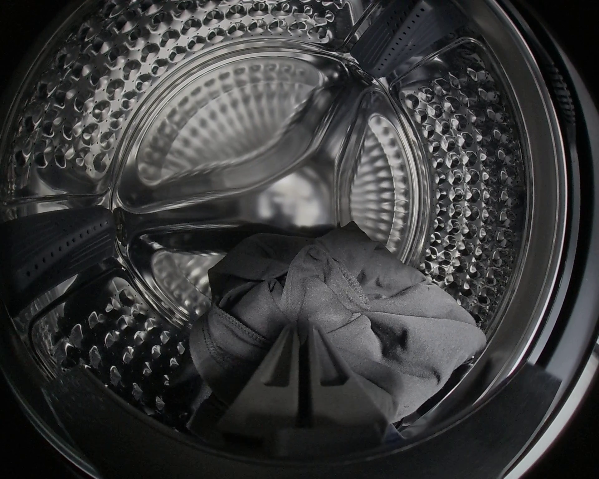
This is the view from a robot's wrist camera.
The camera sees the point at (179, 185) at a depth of 15 cm.
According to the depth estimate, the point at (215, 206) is 16 cm from the camera.
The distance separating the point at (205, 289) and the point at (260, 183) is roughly 16 cm.
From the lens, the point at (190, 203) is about 16 cm away.
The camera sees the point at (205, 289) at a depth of 20 cm.
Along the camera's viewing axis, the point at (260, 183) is 17 cm out.
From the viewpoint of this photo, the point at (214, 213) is 16 cm away.
